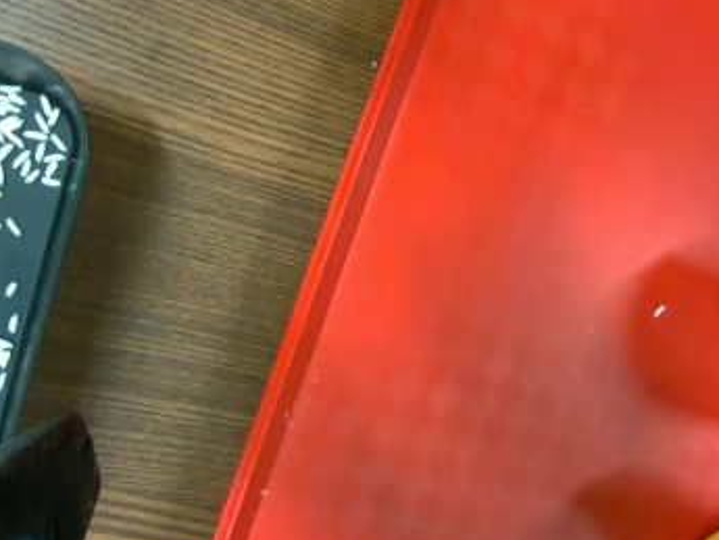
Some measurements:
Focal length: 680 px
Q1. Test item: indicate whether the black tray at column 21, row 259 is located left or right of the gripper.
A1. left

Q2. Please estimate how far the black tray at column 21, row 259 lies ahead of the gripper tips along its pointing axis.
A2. 11.0 centimeters

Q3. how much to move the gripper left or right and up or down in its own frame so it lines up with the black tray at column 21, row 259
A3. left 12.6 centimeters, down 3.4 centimeters

